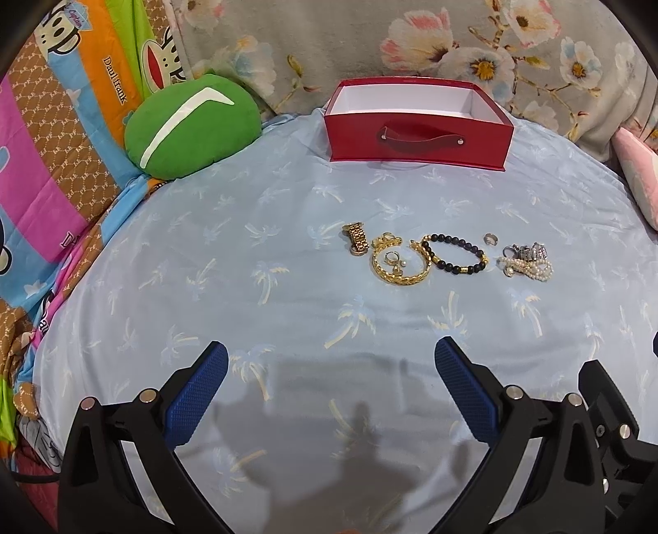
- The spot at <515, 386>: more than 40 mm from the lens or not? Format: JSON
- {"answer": true}
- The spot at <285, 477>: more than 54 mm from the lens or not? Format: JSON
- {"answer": true}
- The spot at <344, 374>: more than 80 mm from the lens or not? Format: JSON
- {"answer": true}
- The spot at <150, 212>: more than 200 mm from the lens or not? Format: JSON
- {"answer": true}
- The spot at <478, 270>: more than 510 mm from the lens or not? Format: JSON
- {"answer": false}
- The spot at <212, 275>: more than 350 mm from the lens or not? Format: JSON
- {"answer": false}
